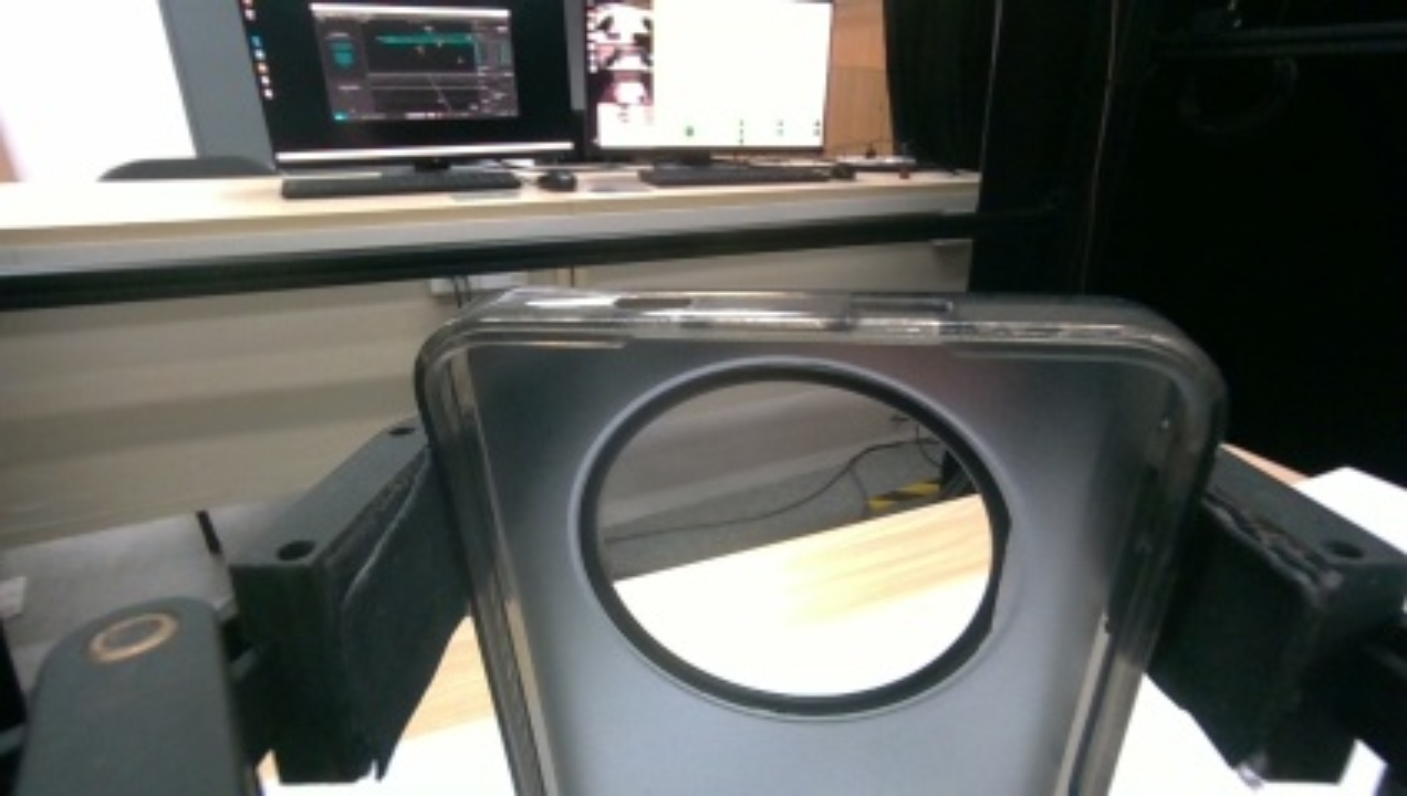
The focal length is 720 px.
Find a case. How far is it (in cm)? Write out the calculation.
Position in the image: (1063, 389)
Opposite edges: (466, 542), (1179, 542)
Size in the image = 1179 - 466 = 713 px
Actual size ≈ 7.3 cm
Depth = focal length * actual size / size in the image = 720 * 7.3 / 713 = 7.4 cm
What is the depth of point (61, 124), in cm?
334.3
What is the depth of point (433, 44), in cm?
143.2
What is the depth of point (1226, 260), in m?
1.329
